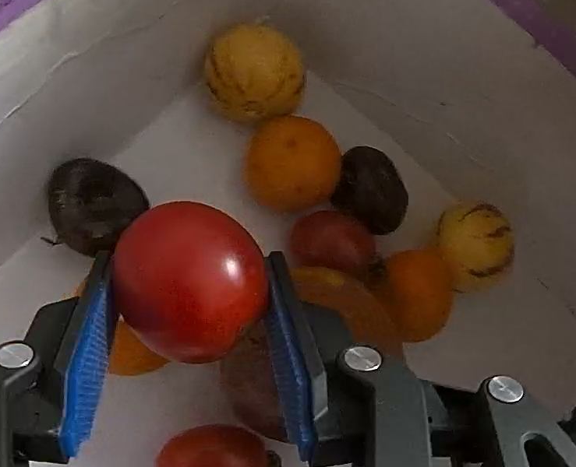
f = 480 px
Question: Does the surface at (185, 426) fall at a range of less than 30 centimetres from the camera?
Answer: yep

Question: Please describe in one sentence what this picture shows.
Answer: A gripper with black and blue fingers holds a round, shiny red object above a pale container holding various round items in orange, yellow, red and dark colours.

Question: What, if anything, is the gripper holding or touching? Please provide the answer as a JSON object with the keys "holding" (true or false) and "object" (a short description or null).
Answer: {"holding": true, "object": "round, shiny red object resembling a tomato"}

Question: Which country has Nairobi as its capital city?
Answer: Kenya

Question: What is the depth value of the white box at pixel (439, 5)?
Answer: approx. 17.7 centimetres

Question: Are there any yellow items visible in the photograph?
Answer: Yes, there are yellow items visible.

